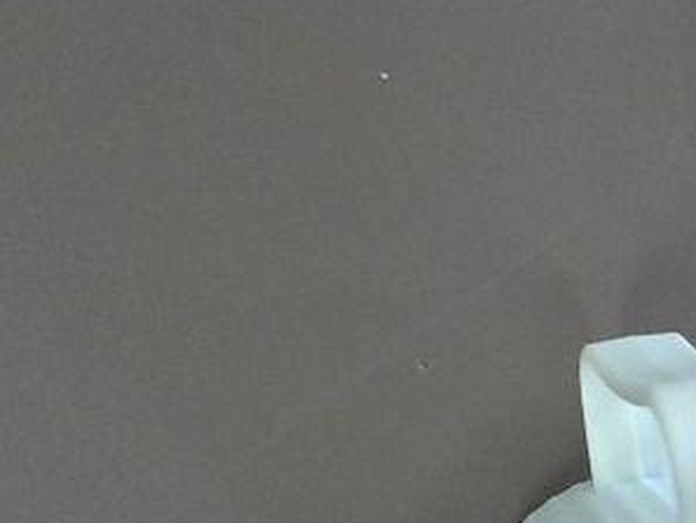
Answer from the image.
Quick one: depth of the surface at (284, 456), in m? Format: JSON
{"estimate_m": 0.229}
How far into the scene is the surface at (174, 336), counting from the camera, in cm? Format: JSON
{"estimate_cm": 22.7}
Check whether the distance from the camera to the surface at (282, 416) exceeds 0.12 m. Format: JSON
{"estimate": true}
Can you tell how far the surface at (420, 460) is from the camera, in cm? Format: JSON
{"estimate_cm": 22.9}
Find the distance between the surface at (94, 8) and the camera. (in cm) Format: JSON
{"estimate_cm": 22.2}
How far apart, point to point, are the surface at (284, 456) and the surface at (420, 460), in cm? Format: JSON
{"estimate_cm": 2.9}
